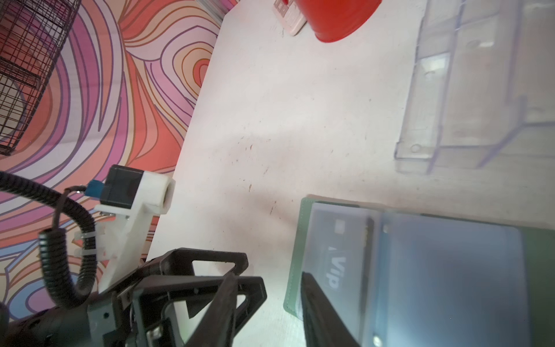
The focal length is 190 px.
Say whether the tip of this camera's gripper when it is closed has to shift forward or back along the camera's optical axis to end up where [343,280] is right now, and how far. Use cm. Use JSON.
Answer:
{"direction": "forward", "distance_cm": 6.9}

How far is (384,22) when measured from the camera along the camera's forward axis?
0.207 meters

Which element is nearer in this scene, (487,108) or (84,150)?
(487,108)

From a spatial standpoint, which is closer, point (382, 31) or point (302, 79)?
point (382, 31)

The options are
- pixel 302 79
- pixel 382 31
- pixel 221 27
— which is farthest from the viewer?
pixel 221 27

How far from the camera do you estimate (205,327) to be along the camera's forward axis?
6.3cm

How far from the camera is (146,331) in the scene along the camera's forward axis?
115mm

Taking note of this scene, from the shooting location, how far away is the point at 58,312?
13.6 cm

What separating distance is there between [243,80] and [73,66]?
1.237 feet

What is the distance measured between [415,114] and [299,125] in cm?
12.1

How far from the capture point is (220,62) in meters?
0.513

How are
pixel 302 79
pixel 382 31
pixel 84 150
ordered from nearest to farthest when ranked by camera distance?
pixel 382 31, pixel 302 79, pixel 84 150

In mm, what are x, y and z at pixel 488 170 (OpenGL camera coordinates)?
(142, 2, -124)

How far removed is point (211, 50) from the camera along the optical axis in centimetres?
62.5

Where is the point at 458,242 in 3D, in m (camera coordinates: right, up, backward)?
(0.123, -0.041, -0.124)

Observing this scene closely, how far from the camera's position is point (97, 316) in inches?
4.63

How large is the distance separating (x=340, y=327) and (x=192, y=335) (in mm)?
47

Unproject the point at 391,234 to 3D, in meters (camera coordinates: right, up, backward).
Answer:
(0.097, -0.044, -0.149)

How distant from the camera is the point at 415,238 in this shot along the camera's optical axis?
139 mm

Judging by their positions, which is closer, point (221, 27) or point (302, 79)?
point (302, 79)

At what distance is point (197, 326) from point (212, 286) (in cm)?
7.5

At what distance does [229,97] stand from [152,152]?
0.923 ft

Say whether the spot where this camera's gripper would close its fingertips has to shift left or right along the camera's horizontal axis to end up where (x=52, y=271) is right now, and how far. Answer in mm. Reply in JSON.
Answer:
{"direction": "left", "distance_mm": 127}

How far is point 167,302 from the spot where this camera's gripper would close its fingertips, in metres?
0.073

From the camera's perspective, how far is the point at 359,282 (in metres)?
0.155

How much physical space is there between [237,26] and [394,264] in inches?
22.78

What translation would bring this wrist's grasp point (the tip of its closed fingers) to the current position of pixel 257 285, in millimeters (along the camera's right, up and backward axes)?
(-5, -26, -47)
